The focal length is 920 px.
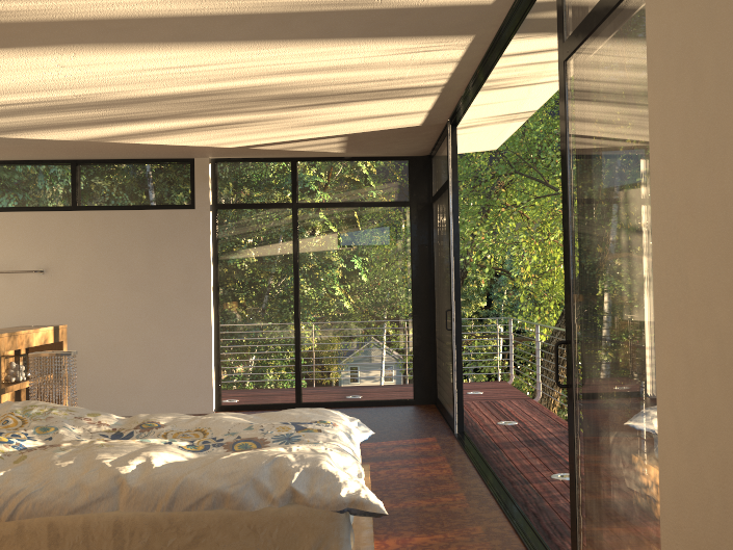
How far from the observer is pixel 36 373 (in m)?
5.53

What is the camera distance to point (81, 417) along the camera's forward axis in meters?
4.29

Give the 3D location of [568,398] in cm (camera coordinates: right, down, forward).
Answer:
(72, 44, 324)

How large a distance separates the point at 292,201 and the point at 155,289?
1569mm

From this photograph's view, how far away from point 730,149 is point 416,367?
7.56 meters

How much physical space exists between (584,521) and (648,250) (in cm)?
117

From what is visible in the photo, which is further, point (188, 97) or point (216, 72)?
point (188, 97)

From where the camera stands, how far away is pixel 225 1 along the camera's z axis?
3.50m

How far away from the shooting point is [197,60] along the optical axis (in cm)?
427

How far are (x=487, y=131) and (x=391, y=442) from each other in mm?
3008

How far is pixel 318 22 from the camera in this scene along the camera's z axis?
156 inches

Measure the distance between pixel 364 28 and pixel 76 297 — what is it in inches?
227

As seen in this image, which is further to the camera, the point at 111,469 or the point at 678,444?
the point at 111,469

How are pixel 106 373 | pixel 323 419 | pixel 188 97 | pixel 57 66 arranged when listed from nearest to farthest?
pixel 57 66
pixel 323 419
pixel 188 97
pixel 106 373

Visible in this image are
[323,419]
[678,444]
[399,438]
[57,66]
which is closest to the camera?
[678,444]

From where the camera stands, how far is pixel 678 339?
201 cm

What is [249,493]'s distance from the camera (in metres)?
3.18

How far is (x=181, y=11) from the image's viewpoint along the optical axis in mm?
3544

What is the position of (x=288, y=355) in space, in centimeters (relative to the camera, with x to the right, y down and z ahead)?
(-76, 79, 916)

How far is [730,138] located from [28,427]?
128 inches

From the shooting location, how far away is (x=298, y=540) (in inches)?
124

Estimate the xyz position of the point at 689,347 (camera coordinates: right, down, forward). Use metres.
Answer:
(0.70, 0.16, 1.94)

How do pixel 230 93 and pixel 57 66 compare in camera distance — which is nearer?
pixel 57 66
